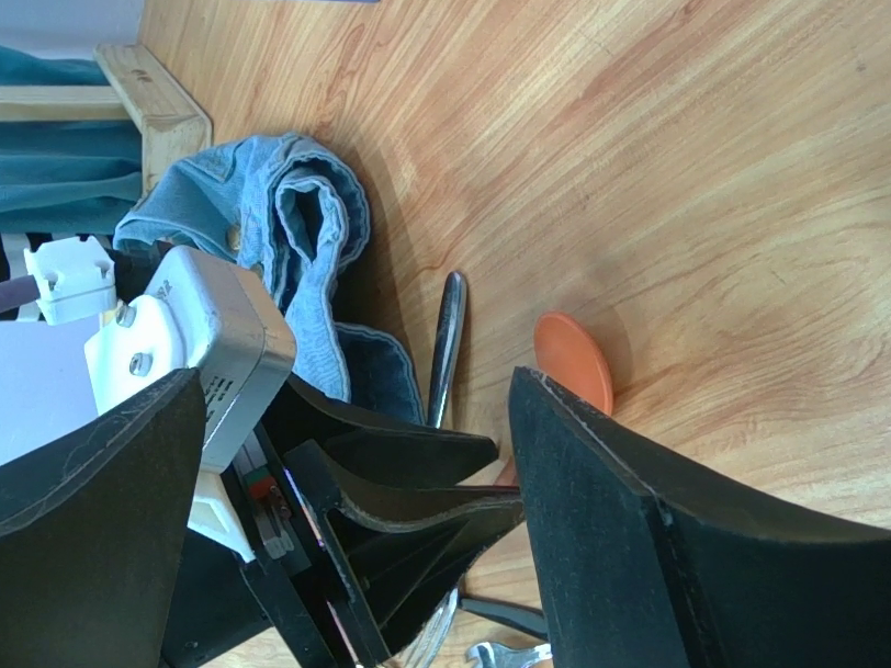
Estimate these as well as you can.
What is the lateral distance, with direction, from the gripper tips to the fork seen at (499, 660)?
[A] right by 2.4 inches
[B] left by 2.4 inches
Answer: A
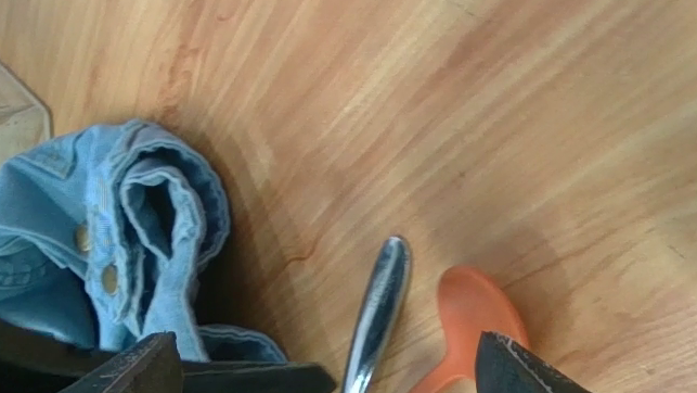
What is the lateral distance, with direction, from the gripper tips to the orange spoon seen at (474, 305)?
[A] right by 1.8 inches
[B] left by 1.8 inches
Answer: A
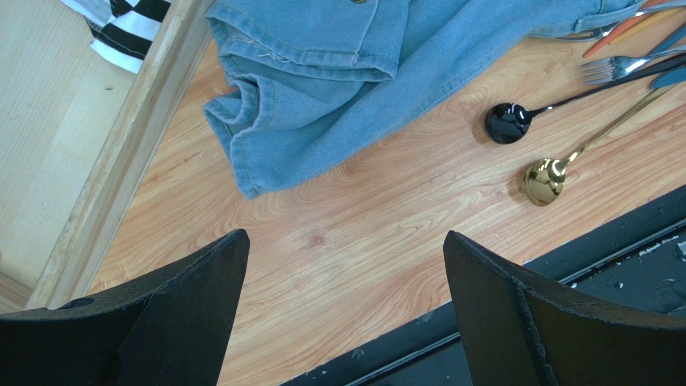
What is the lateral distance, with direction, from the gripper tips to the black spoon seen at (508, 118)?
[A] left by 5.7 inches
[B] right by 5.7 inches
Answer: B
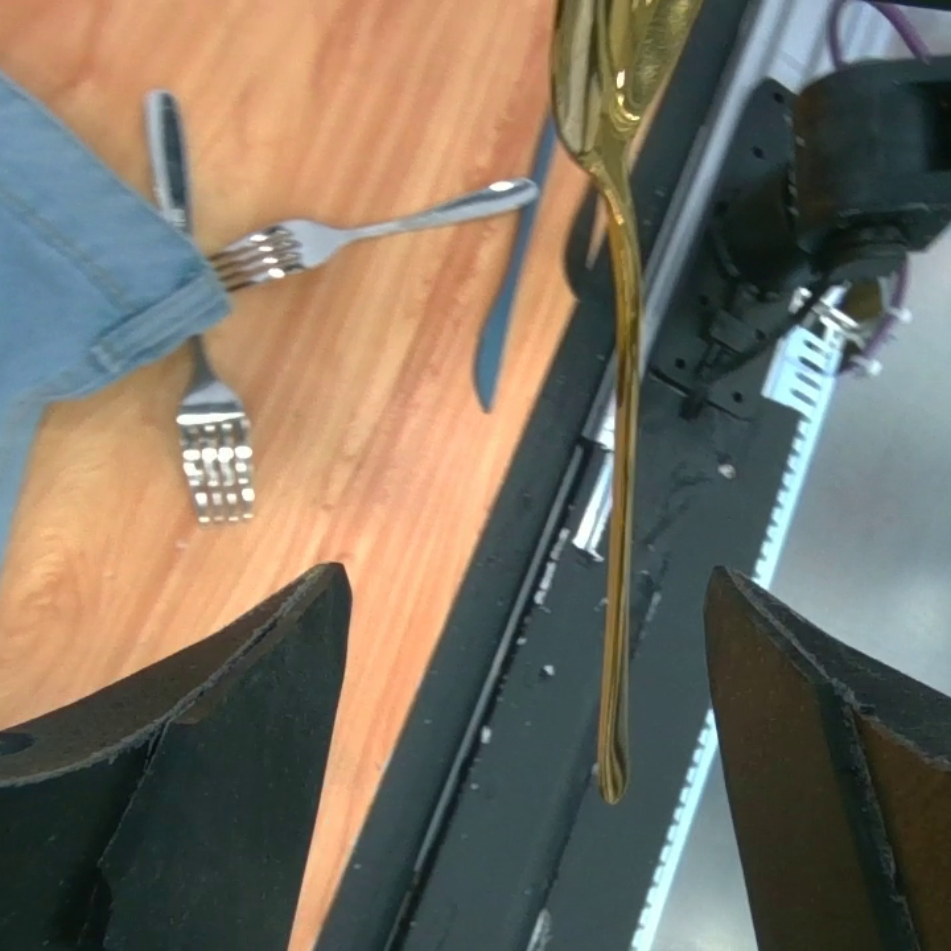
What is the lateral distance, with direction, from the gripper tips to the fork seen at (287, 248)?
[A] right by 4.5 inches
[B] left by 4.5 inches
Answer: B
